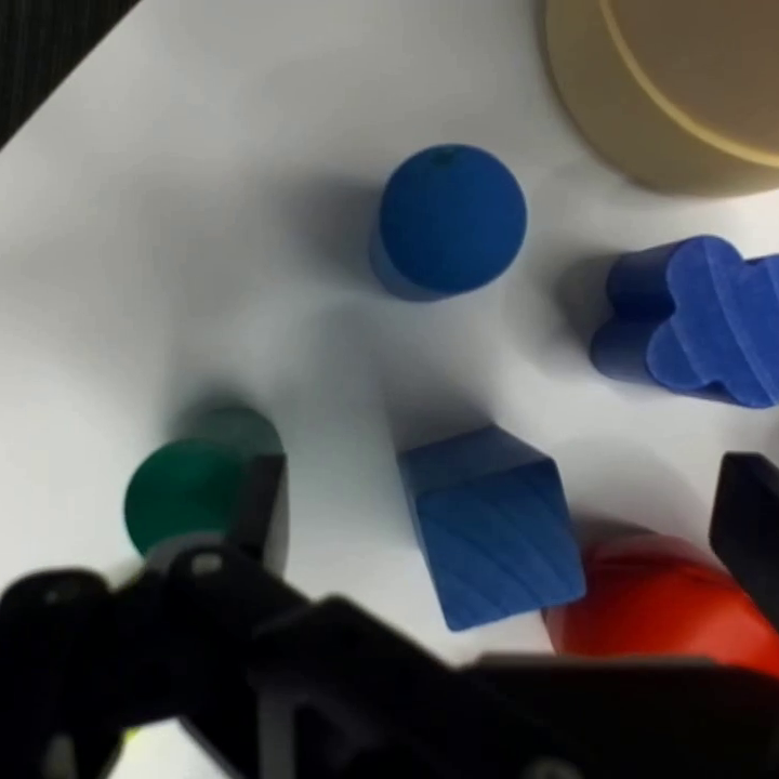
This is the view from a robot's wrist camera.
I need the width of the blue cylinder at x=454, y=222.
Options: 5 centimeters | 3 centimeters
3 centimeters
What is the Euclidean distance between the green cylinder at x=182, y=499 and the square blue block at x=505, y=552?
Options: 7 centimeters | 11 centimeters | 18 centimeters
7 centimeters
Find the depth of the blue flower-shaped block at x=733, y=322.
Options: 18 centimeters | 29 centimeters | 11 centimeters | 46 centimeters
18 centimeters
